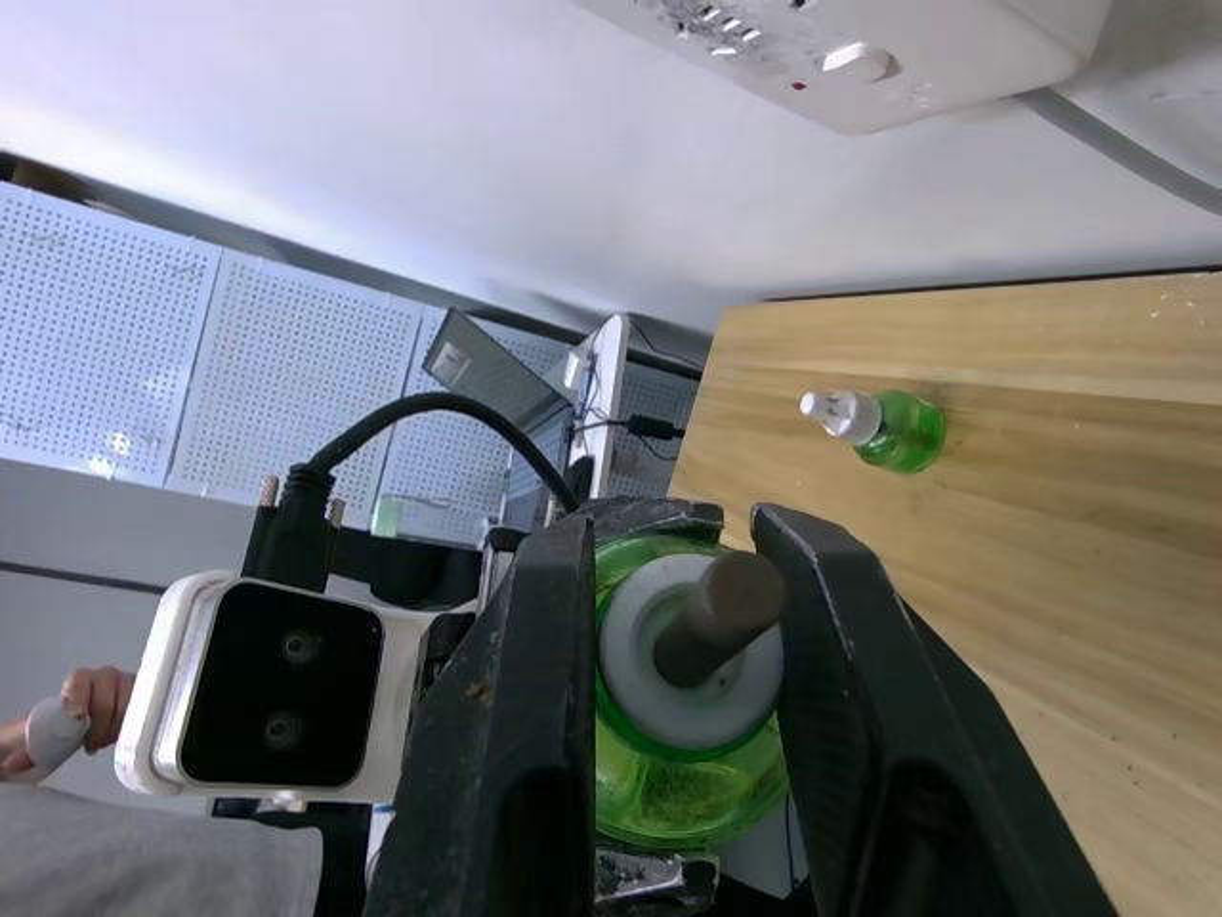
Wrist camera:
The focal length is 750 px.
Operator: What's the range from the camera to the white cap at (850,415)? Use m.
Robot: Close to 0.400 metres.
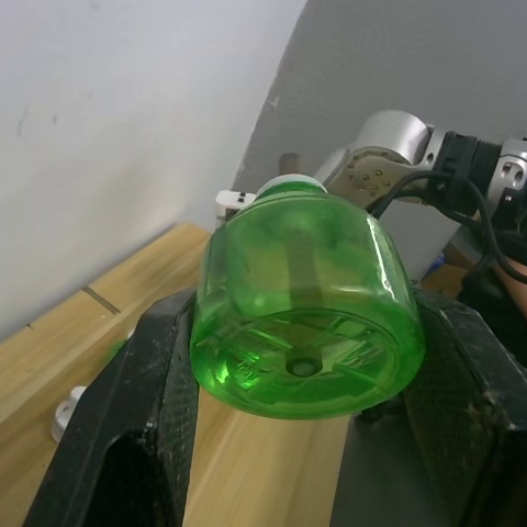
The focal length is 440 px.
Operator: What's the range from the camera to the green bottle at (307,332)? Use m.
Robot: Close to 0.077 metres.
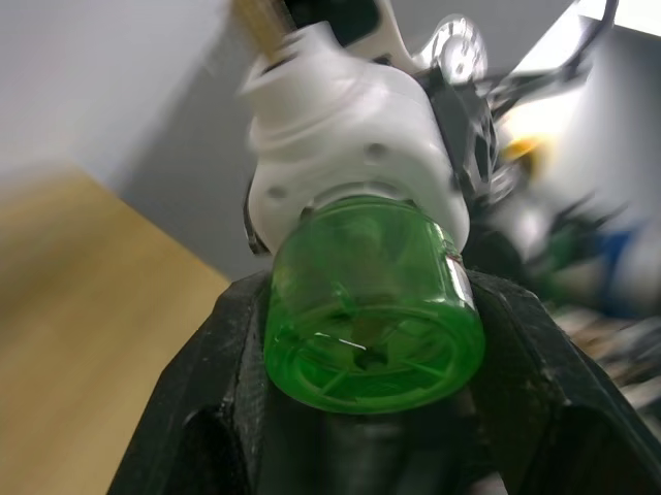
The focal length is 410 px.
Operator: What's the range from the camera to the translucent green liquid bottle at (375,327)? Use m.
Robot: Close to 0.074 metres.
